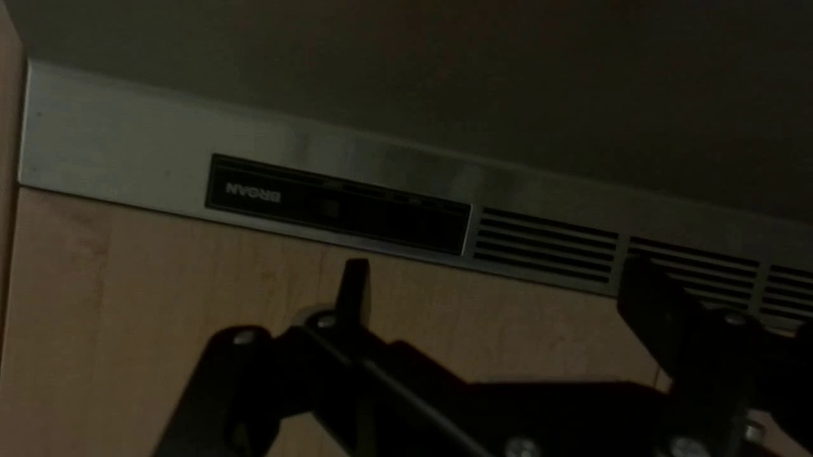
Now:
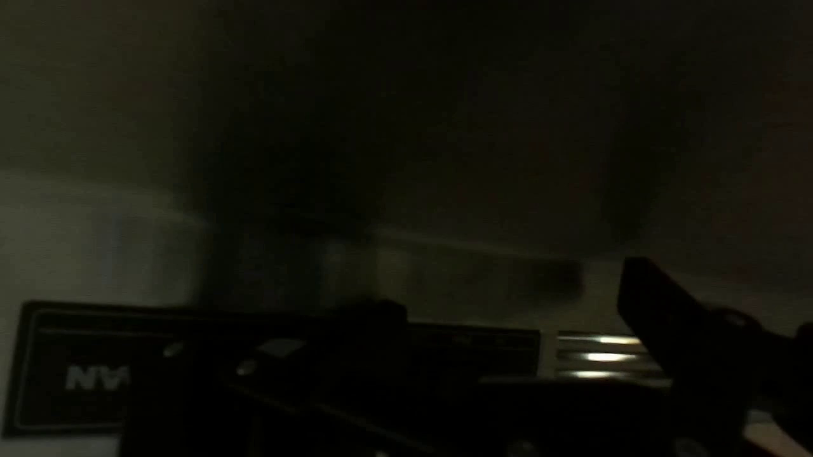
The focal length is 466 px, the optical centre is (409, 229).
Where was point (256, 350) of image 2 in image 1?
on the gripper
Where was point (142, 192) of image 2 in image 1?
[262, 115]
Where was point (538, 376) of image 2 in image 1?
[469, 232]
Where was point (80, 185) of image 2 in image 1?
[240, 111]
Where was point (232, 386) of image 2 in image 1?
on the gripper
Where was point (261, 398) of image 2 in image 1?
on the gripper
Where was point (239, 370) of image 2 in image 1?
on the gripper
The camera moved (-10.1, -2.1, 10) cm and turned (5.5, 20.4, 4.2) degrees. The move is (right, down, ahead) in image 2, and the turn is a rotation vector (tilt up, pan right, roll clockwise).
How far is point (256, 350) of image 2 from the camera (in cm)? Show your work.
Match in image 1: it moves with the camera, so can't triangulate
Estimated depth: about 10.2 cm
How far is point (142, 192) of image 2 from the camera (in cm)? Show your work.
Match in image 1: (262, 115)
Lens distortion: small
With the camera's turn undone = (262, 115) rotated by (-5.5, -20.4, -4.2) degrees = (43, 163)
Disparity in x = 43 - 142 = -99 px
Pixels from centre = 43 - 409 = -366 px
Depth = (focal length * move right - pixels from centre * move ahead) / disparity = (466 * (-10.1) - (-366) * 10) / (-99) = (-4706.6 - (-3660)) / (-99) = -1046.6 / (-99) = 10.6 cm
